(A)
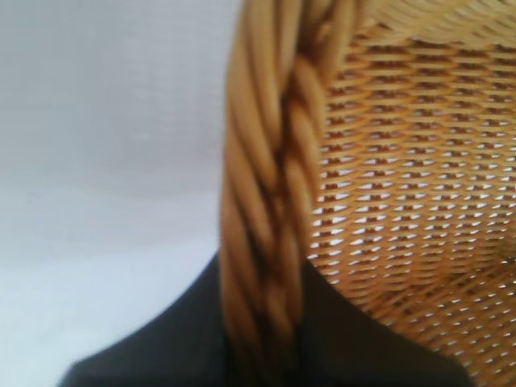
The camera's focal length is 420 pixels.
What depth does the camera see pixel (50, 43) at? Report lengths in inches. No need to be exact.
7 inches.
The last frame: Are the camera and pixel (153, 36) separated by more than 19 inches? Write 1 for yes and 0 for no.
0
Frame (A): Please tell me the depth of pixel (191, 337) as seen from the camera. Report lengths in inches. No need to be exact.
3 inches.
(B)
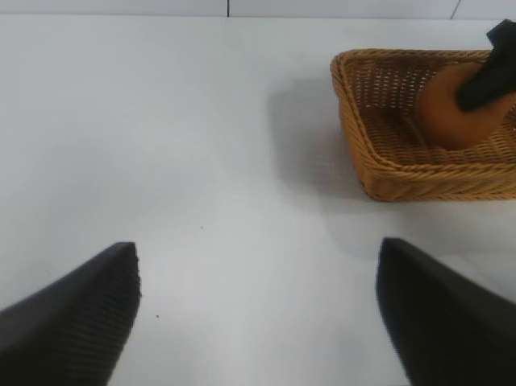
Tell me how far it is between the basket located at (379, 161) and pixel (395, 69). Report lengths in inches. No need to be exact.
7 inches.
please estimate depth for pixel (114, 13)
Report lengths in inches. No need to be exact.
26 inches.
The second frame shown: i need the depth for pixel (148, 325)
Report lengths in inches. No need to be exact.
14 inches.
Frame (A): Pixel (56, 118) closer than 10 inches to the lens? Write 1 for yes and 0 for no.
1
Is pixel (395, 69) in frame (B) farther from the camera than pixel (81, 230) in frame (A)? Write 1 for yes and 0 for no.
1
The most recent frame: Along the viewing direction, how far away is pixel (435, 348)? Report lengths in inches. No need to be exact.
4 inches.
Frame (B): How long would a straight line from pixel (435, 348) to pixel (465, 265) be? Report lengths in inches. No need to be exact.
15 inches.
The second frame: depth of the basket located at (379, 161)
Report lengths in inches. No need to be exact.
15 inches.
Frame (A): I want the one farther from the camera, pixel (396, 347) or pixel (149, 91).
Pixel (149, 91).
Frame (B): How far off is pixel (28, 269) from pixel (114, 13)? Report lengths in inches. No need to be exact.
17 inches.
